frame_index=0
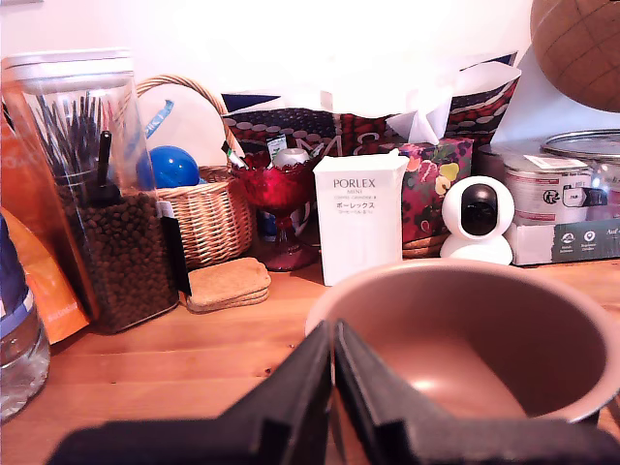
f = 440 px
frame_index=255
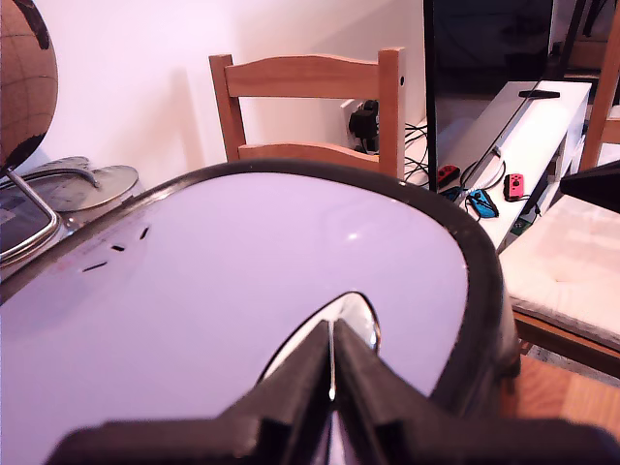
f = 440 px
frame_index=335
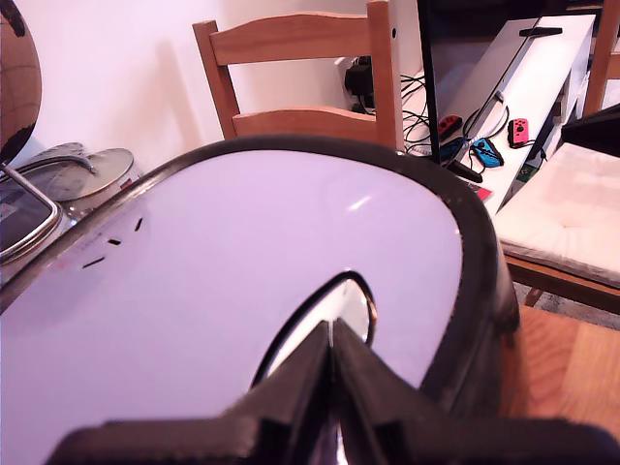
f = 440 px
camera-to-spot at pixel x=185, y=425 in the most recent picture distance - 5.8 cm
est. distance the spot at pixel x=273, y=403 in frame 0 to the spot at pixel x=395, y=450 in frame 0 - 3.1 cm
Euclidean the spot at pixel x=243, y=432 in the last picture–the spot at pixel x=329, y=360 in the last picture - 6.0 cm
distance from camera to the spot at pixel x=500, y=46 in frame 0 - 62.6 cm
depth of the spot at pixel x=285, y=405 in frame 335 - 8.4 cm
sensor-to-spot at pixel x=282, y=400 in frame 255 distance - 8.6 cm
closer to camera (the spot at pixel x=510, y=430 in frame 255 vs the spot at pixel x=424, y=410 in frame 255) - The spot at pixel x=510, y=430 in frame 255
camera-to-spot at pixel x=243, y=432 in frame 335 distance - 5.6 cm
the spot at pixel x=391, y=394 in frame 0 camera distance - 8.7 cm
